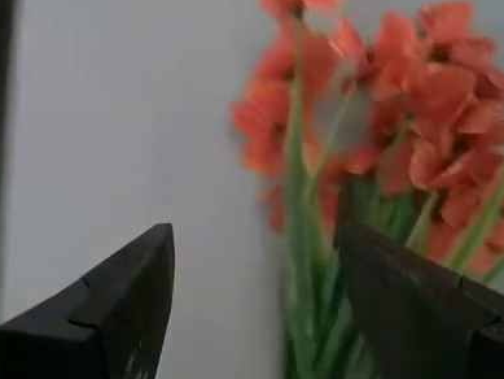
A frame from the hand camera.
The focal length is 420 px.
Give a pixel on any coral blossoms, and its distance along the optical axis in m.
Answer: (x=389, y=117), 0.157 m
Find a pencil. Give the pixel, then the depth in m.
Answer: I can't find the pencil in this picture.
